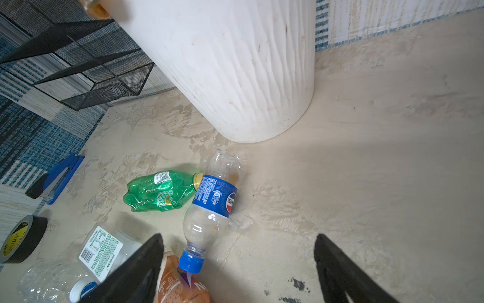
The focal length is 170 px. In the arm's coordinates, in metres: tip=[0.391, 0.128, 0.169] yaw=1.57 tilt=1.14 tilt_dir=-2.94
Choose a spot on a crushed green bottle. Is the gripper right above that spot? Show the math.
Crushed green bottle: at (156, 191)
Going straight down, the gripper lands at: (287, 265)
Offset right in the image ~ -0.206 m
Offset up in the image ~ 0.110 m
Image right, in the arm's axes = (cos(yaw), sin(yaw)) = (cos(1.57), sin(1.57)) = (0.001, 1.000)
Image up, in the arm's axes = (-sin(yaw), cos(yaw)) = (-1.000, 0.001)
Move = offset right * image right + offset up * image up = -0.206 * (0.001, 1.000) + 0.110 * (-1.000, 0.001) = (-0.110, -0.206) m
Target = tip + move = (0.391, 0.128) + (-0.110, -0.206) = (0.281, -0.078) m
Distance to move = sqrt((-0.110)**2 + (-0.206)**2) = 0.234 m
Lined up (within 0.02 m)? 0.234 >= 0.02, so no
